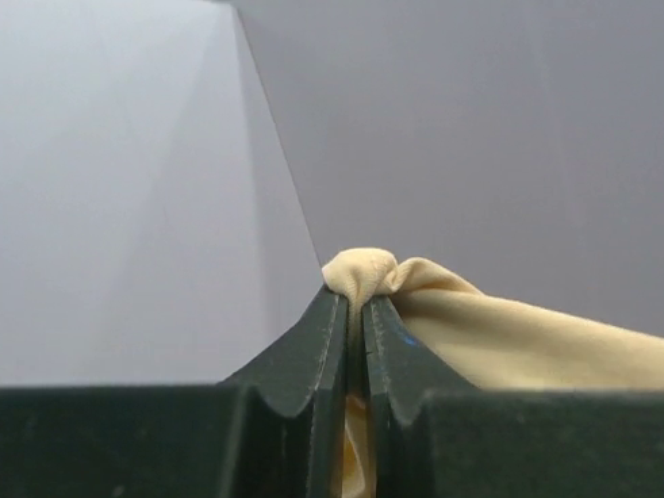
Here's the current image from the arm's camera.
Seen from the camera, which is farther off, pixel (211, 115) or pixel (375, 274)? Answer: Pixel (211, 115).
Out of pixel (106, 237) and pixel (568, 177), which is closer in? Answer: Pixel (106, 237).
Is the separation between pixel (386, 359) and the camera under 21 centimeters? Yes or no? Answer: Yes.
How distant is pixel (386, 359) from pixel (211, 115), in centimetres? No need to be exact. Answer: ~65 centimeters.
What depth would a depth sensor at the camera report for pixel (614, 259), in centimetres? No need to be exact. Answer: ~71 centimeters.
